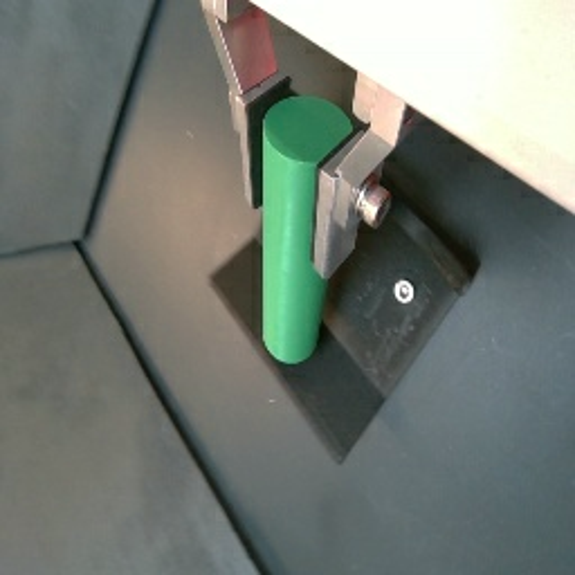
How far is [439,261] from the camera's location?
134 mm

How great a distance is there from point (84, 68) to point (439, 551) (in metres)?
0.38

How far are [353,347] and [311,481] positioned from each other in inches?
3.32

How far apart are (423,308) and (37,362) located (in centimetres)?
33.3

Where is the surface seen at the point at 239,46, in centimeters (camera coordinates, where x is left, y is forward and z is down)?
(1.5, 12.1, -6.3)

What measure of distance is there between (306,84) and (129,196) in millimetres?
189

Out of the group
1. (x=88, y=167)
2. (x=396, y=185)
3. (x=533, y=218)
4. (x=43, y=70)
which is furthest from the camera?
(x=88, y=167)

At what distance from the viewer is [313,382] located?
209 millimetres

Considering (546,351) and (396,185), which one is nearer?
(546,351)

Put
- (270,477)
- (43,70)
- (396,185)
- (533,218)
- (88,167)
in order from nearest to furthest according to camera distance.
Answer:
1. (533,218)
2. (396,185)
3. (270,477)
4. (43,70)
5. (88,167)

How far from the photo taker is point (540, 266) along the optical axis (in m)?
0.17

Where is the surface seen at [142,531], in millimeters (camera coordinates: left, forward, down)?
(108, 272, 143)

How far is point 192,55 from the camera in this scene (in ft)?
0.90

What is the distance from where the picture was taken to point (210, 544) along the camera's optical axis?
0.27 metres

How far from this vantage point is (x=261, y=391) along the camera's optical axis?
10.34 inches

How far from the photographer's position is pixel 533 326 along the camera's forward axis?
0.17 meters

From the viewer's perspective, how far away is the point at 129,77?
0.999 feet

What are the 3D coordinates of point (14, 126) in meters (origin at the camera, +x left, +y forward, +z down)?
(0.239, 0.311, -0.108)

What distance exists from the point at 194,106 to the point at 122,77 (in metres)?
0.08

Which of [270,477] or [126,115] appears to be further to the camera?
[126,115]

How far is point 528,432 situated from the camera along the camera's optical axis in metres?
0.18

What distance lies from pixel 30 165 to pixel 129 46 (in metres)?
0.13
